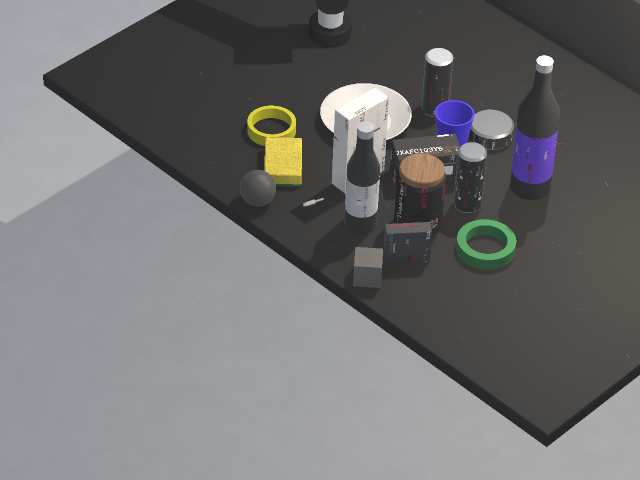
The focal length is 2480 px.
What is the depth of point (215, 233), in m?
5.492
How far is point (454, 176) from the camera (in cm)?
462.6
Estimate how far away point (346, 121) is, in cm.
449.5
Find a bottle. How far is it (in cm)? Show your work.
Location: (362, 183)
Edge pixels: (346, 176), (379, 178)
Apparent size = √((379 - 346)² + (178 - 176)²) = 33 px
Physical size ≈ 5.9 cm
Distance from the camera = focal length · physical size / apparent size = 2480 · 5.9 / 33 = 443.4 cm
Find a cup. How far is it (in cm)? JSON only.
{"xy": [454, 119], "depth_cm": 470.9}
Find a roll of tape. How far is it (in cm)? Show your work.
Location: (270, 113)
Edge pixels: (247, 126), (295, 126)
Apparent size = 295 - 247 = 48 px
Physical size ≈ 9.1 cm
Distance from the camera = focal length · physical size / apparent size = 2480 · 9.1 / 48 = 470.2 cm
